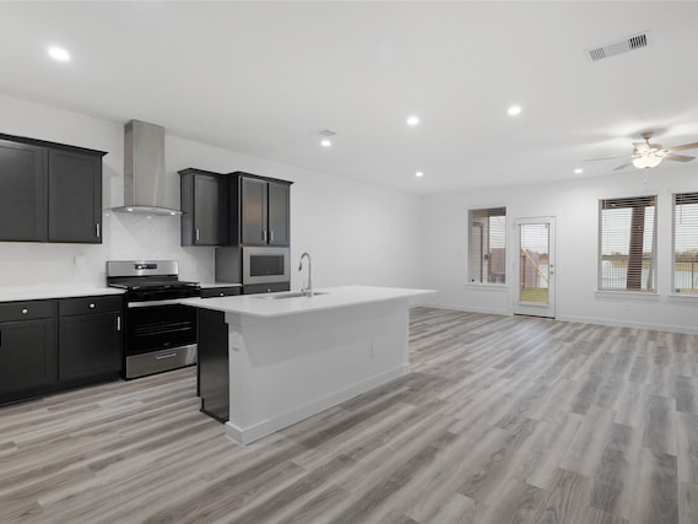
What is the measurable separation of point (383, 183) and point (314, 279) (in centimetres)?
272

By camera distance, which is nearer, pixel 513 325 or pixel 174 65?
pixel 174 65

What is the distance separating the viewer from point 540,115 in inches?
162

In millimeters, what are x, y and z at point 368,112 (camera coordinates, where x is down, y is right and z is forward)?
(-1612, 218, 4111)

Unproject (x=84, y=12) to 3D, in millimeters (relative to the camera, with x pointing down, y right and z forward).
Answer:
(-1612, -1709, 2554)

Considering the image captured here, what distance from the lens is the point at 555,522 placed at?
1.82 meters

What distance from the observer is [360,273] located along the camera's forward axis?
8.02 meters

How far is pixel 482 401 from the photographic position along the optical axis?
10.9ft

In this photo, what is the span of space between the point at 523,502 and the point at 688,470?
1.17 metres

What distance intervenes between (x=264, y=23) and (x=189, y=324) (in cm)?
332

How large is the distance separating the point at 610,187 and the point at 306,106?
20.2 ft

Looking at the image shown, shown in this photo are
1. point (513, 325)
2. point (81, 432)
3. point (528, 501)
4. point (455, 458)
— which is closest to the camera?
point (528, 501)

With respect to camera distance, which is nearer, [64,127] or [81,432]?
[81,432]

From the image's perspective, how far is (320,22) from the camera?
101 inches

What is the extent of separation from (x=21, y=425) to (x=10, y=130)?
9.08 feet

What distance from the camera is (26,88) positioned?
12.1 ft

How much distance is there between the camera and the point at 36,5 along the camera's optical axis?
2503mm

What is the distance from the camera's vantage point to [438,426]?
9.43 feet

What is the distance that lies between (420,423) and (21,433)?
2.93m

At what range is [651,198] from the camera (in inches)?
262

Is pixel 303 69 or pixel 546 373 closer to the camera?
pixel 303 69

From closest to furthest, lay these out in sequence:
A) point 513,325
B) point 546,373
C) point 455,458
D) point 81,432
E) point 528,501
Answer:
point 528,501
point 455,458
point 81,432
point 546,373
point 513,325

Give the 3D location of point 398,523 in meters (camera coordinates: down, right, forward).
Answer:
(1.26, 0.24, 1.84)
